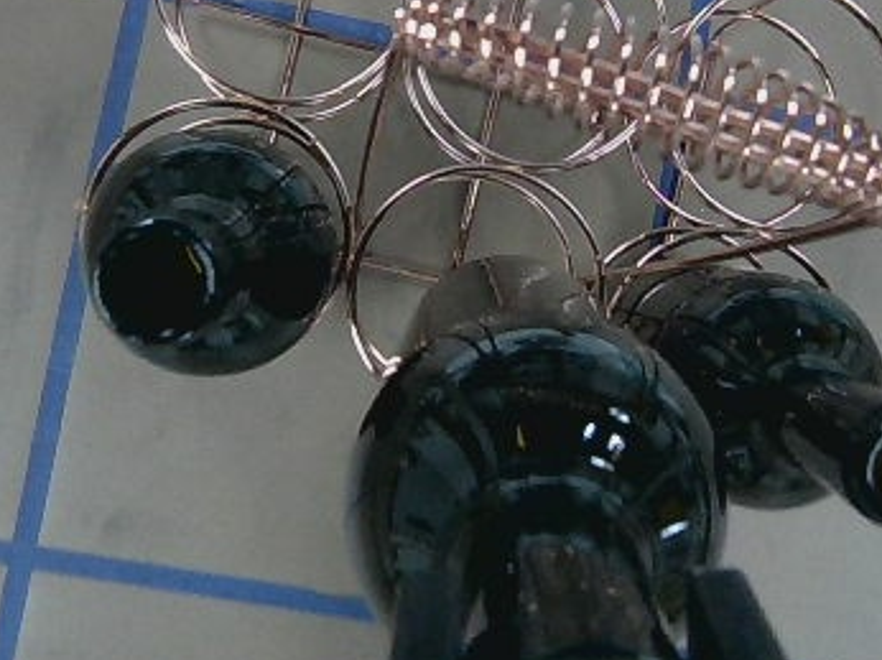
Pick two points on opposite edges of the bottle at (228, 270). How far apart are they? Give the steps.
True size ≈ 6.9 cm
Edge pixels: (120, 162), (297, 339)
Apparent size = √((297 − 120)² + (339 − 162)²) = 250 px
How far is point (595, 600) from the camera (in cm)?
14.6
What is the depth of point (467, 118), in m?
0.499
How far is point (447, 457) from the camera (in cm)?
20.6
